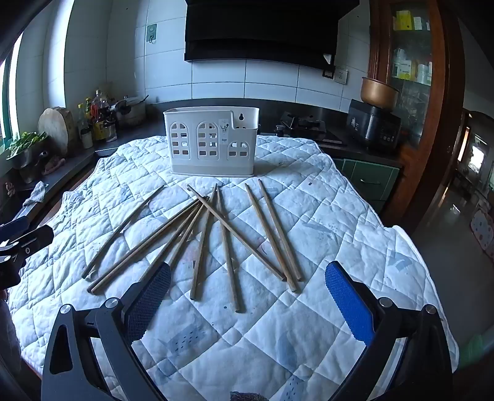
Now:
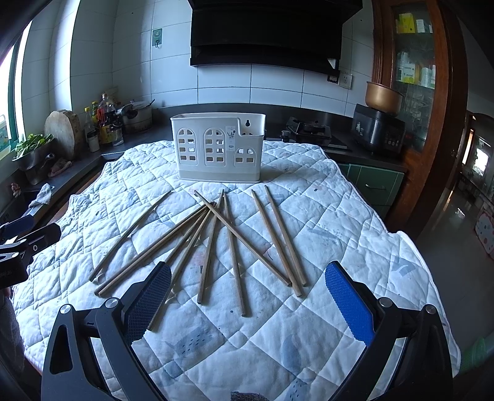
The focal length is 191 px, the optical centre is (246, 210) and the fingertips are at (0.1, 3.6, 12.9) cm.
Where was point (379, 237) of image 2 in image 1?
[375, 231]
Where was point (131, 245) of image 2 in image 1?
[123, 240]
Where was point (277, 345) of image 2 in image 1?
[272, 342]
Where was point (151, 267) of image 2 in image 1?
[144, 263]
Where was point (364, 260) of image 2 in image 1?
[360, 254]
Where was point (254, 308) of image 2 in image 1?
[248, 304]
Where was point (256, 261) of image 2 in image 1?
[250, 256]
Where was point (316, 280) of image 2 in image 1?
[311, 274]
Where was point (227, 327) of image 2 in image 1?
[221, 323]
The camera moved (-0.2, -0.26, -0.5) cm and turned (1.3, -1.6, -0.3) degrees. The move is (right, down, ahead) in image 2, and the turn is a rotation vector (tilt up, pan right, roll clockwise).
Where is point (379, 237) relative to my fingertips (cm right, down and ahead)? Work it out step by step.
Same point in image 1: (375, 231)
Lens distortion: too large to triangulate
Estimated depth ~ 26.9 cm
Right of the camera ~ 23.1 cm
Down from the camera ~ 4.7 cm
Offset = (right, down, depth) - fingertips = (23.1, 4.7, 26.9) - (0.1, 3.6, 12.9) = (23.0, 1.1, 14.0) cm
Would closing now pinch that exact spot? no
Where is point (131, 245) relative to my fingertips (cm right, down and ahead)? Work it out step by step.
Same point in image 1: (123, 240)
Lens distortion: too large to triangulate
Estimated depth ~ 25.1 cm
Right of the camera ~ -17.6 cm
Down from the camera ~ 5.4 cm
Offset = (right, down, depth) - fingertips = (-17.6, 5.4, 25.1) - (0.1, 3.6, 12.9) = (-17.7, 1.8, 12.2) cm
Would closing now pinch that exact spot? no
